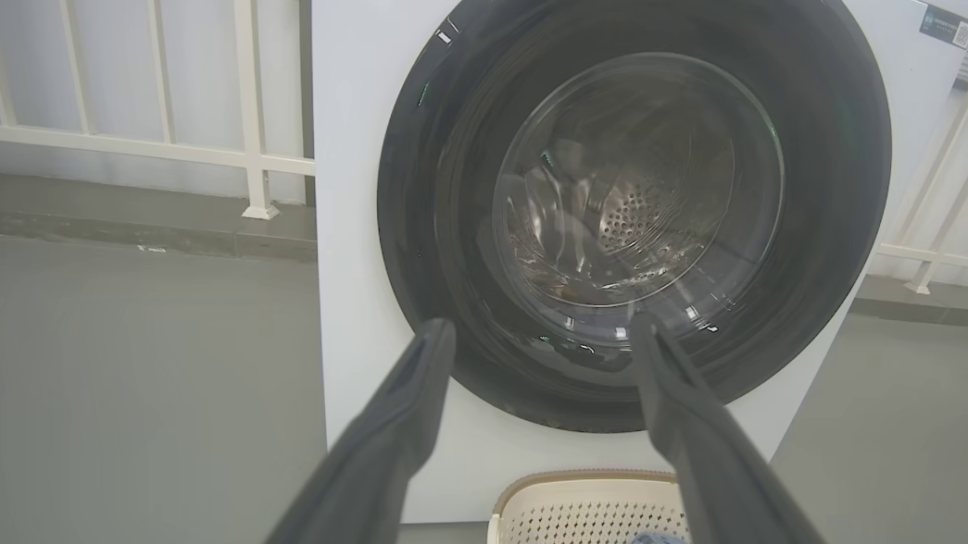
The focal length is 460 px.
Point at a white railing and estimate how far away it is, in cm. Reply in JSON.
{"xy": [148, 146], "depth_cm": 103.5}
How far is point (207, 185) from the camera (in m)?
1.183
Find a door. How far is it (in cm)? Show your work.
Location: (823, 202)
Endpoints: (378, 178), (888, 178)
Apparent size = 888 - 378 = 510 px
True size: about 45.5 cm
Distance = focal length * true size / apparent size = 460 * 45.5 / 510 = 41.0 cm
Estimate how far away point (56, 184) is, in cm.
111.0
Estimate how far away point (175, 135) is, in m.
1.046
